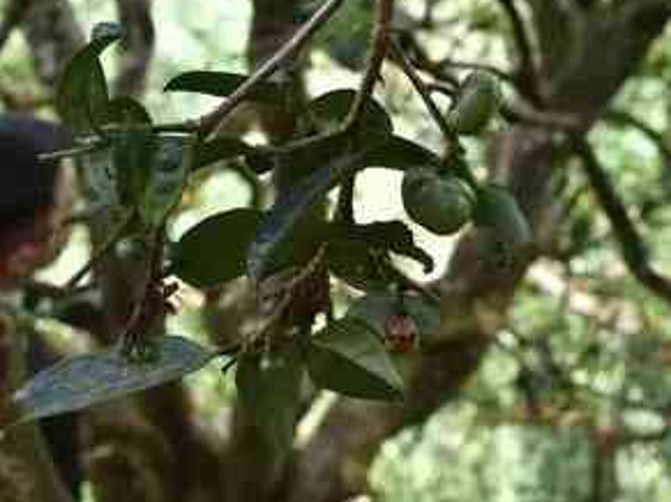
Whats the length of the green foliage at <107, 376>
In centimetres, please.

8.6 cm

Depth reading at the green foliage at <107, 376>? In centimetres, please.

114.0 cm

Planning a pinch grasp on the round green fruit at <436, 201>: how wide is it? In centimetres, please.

3.1 cm

